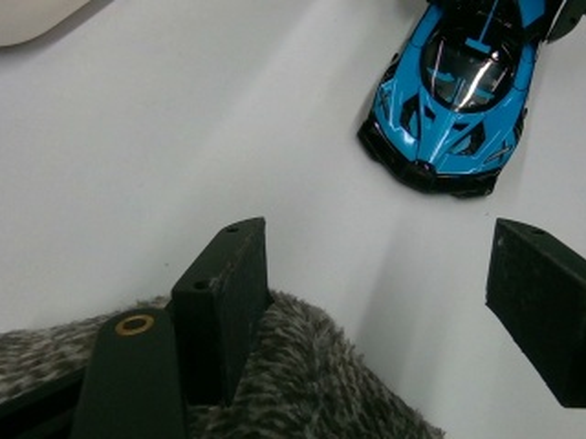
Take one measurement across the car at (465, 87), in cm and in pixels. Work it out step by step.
True span ≈ 6.7 cm
Edges: (393, 57), (525, 113)
Span in pixels = √((525 - 393)² + (113 - 57)²) = 143 px
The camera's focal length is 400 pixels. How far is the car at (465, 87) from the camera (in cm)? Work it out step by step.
Distance = focal length · true span / span in pixels = 400 · 6.7 / 143 = 18.7 cm
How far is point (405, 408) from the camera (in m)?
0.12
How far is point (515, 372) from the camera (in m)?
0.15
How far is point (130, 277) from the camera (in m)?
0.15
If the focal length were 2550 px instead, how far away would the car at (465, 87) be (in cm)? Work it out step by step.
Distance = focal length · true span / span in pixels = 2550 · 6.7 / 143 = 119.5 cm
